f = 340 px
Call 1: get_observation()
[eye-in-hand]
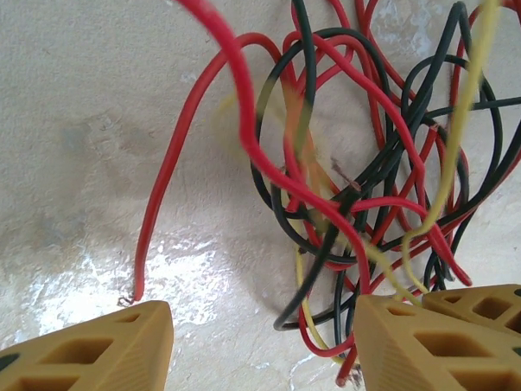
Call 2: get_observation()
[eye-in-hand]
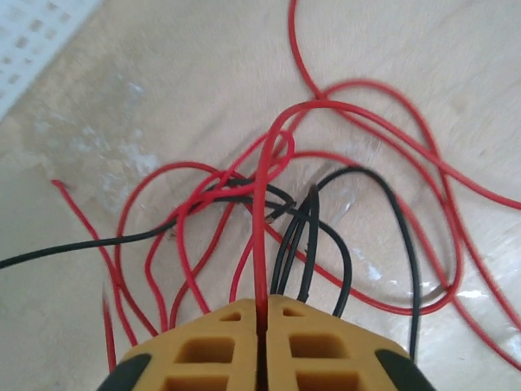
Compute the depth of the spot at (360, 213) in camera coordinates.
I'd say 6.6in.
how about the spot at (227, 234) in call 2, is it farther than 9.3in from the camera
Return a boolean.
False
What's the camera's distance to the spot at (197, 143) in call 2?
That's 7.1in.
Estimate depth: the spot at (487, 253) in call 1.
Its depth is about 8.9in.
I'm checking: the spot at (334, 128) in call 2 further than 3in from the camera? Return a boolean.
True
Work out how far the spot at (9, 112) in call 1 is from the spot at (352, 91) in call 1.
Somewhere around 5.1in.
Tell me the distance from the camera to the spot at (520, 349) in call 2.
It's about 6.1in away.
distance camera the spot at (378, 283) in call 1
Roughly 7.0in.
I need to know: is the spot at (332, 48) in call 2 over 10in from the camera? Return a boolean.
False
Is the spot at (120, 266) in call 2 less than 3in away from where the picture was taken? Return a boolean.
False
